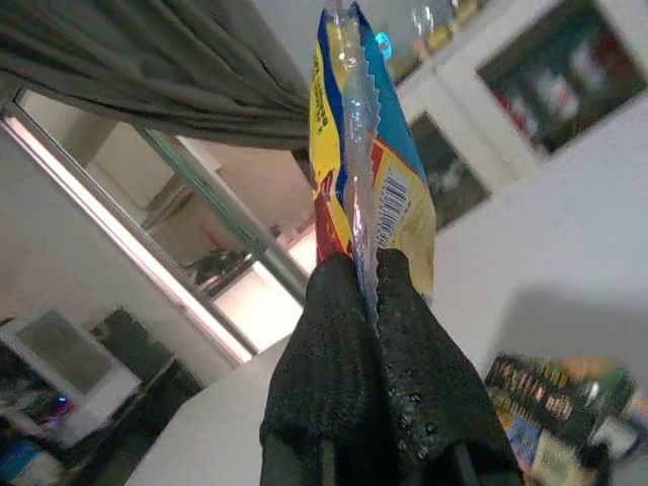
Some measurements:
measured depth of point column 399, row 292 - 7.4 cm
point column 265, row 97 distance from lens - 114.1 cm
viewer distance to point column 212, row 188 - 135.0 cm
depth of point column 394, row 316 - 6.8 cm
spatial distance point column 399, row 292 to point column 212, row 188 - 134.9 cm
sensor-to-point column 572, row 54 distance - 79.0 cm
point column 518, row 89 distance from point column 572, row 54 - 10.9 cm
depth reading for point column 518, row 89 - 83.3 cm
